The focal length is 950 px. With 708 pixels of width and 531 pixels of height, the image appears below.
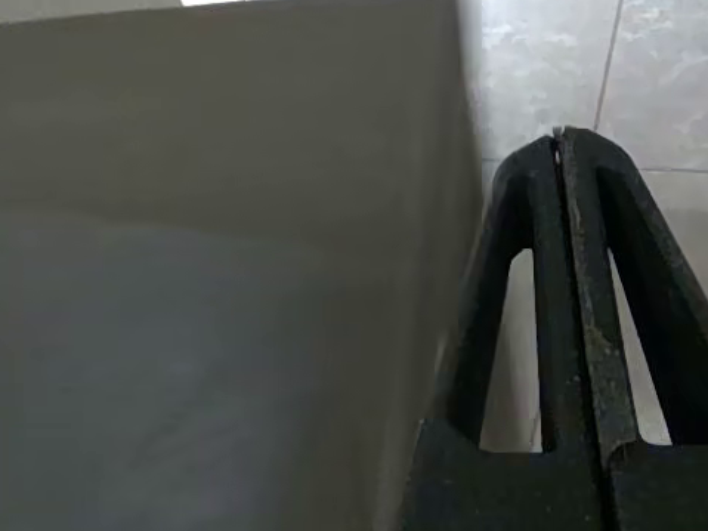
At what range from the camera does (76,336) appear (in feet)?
1.034

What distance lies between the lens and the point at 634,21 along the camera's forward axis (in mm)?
1389

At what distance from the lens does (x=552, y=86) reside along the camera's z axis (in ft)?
4.311

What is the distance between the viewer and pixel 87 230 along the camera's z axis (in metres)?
0.338

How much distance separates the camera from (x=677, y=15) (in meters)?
1.382
